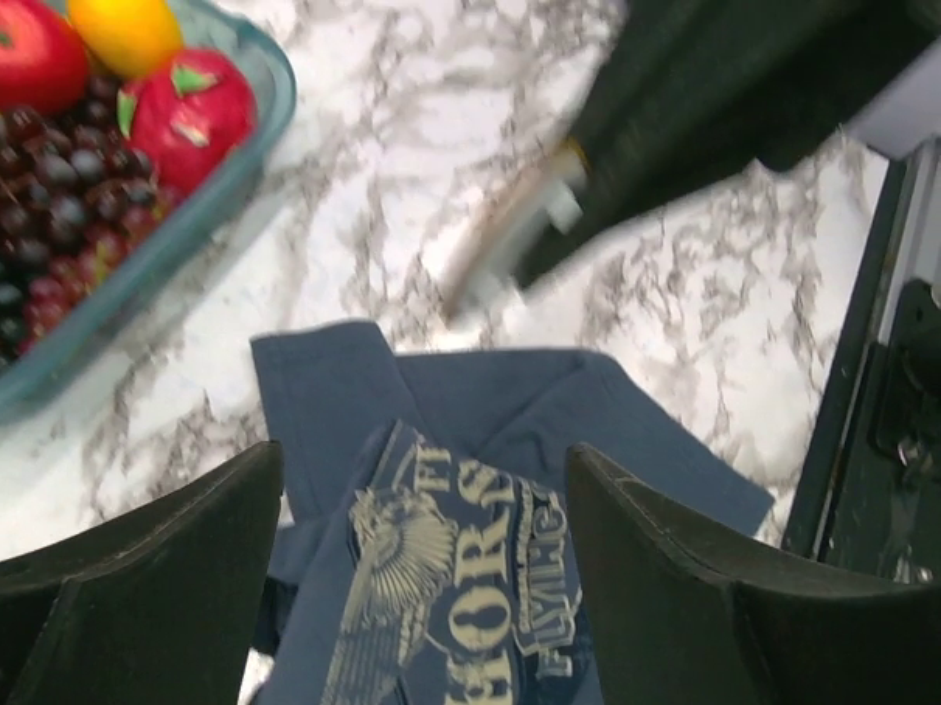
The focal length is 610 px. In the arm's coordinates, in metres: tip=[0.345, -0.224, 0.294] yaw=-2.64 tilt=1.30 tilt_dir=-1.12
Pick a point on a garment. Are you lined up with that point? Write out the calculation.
Garment: at (401, 635)
Where the gripper would land if lowered vertically: (377, 561)
Offset right in the picture ≈ 0.015 m
Offset up in the picture ≈ -0.035 m
Picture right, in the arm's axes = (cos(yaw), sin(yaw)) = (cos(-2.64), sin(-2.64)) = (-0.877, -0.481)
Picture up, in the arm's axes = (-sin(yaw), cos(yaw)) = (0.481, -0.877)
Move = offset right · picture right + offset up · picture up = 0.015 · (-0.877, -0.481) + (-0.035) · (0.481, -0.877) = (-0.030, 0.023) m
New position = tip + move = (0.345, -0.224) + (-0.030, 0.023) = (0.315, -0.201) m
Distance to move = √((-0.030)² + 0.023²) = 0.038 m
Lined up (within 0.02 m)? 0.038 ≥ 0.02, so no
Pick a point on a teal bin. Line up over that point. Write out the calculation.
Teal bin: at (31, 381)
Where the gripper would land if lowered vertically: (377, 561)
Offset right in the picture ≈ -0.191 m
Offset up in the picture ≈ 0.092 m
Picture right, in the arm's axes = (cos(yaw), sin(yaw)) = (cos(-2.64), sin(-2.64)) = (-0.877, -0.481)
Picture up, in the arm's axes = (-sin(yaw), cos(yaw)) = (0.481, -0.877)
Move = offset right · picture right + offset up · picture up = -0.191 · (-0.877, -0.481) + 0.092 · (0.481, -0.877) = (0.212, 0.011) m
New position = tip + move = (0.345, -0.224) + (0.212, 0.011) = (0.557, -0.213) m
Distance to move = √(0.212² + 0.011²) = 0.212 m
Lined up already (within 0.02 m)? 0.212 ≥ 0.02, so no
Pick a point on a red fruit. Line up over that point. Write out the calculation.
Red fruit: at (190, 112)
Where the gripper would land if lowered vertically: (377, 561)
Offset right in the picture ≈ -0.137 m
Offset up in the picture ≈ 0.285 m
Picture right, in the arm's axes = (cos(yaw), sin(yaw)) = (cos(-2.64), sin(-2.64)) = (-0.877, -0.481)
Picture up, in the arm's axes = (-sin(yaw), cos(yaw)) = (0.481, -0.877)
Move = offset right · picture right + offset up · picture up = -0.137 · (-0.877, -0.481) + 0.285 · (0.481, -0.877) = (0.257, -0.184) m
New position = tip + move = (0.345, -0.224) + (0.257, -0.184) = (0.602, -0.408) m
Distance to move = √(0.257² + (-0.184)²) = 0.316 m
Lined up already (within 0.02 m)? 0.316 ≥ 0.02, so no
